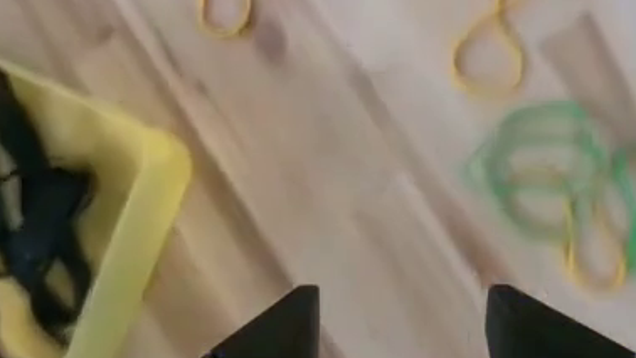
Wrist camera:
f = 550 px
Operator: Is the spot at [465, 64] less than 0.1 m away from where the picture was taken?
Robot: no
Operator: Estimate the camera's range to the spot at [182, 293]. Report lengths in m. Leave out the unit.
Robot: 0.329
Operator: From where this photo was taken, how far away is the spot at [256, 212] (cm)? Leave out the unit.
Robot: 31.9
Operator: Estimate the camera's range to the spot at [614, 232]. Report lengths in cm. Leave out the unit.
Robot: 27.4
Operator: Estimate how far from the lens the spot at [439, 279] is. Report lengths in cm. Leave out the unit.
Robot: 29.6
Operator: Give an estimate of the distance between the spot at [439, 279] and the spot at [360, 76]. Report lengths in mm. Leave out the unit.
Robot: 121
